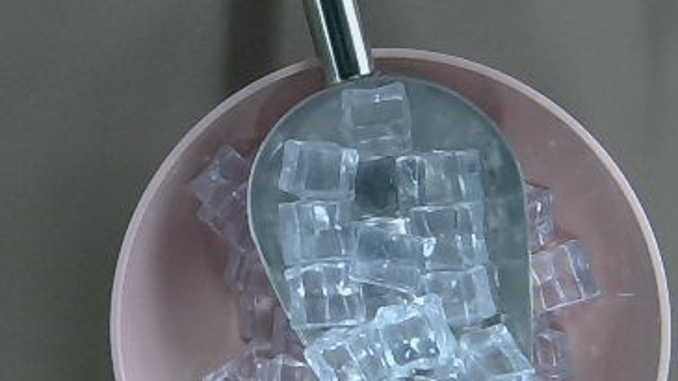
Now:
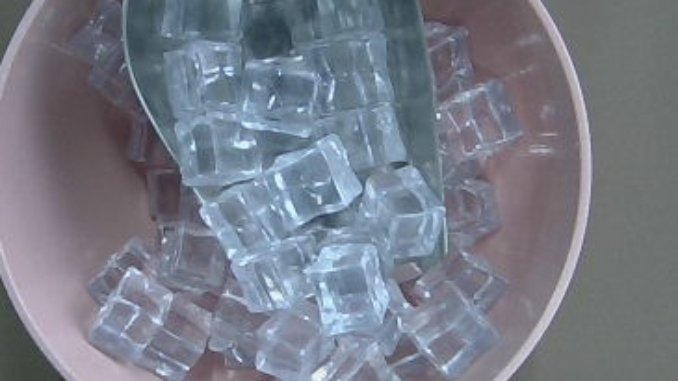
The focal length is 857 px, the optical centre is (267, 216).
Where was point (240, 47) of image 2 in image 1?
[350, 204]
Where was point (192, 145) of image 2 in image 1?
[300, 290]
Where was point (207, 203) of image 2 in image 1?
[309, 345]
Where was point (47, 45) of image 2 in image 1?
[172, 190]
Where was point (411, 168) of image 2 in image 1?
[501, 326]
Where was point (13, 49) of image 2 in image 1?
[146, 197]
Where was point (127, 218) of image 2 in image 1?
[220, 338]
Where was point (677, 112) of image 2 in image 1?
out of view
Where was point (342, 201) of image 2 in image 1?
[439, 357]
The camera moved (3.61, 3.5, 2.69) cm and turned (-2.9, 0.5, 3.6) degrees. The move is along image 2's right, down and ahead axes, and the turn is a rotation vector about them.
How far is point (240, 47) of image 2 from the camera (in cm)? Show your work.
Same point in image 1: (350, 204)
Lens distortion: small
Without the rotation = (350, 204) rotated by (2.9, -0.5, -3.6) degrees = (340, 156)
Disparity in y = 156 - 47 = 109 px
Pixels from centre = 156 - 216 = -60 px
Depth = (focal length * move down - pixels from centre * move ahead) / disparity = (857 * 3.5 - (-60) * 2.69) / 109 = (2999.5 - (-161.4)) / 109 = 3160.9 / 109 = 29.0 cm
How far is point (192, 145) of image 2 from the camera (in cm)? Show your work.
Same point in image 1: (300, 290)
Lens distortion: small
Without the rotation = (300, 290) rotated by (2.9, -0.5, -3.6) degrees = (296, 244)
Disparity in x = 296 - 192 = 104 px
Pixels from centre = 296 - 267 = 29 px
Depth = (focal length * move right - pixels from centre * move ahead) / disparity = (857 * 3.61 - 29 * 2.69) / 104 = (3093.77 - 78.01) / 104 = 3015.76 / 104 = 29.0 cm
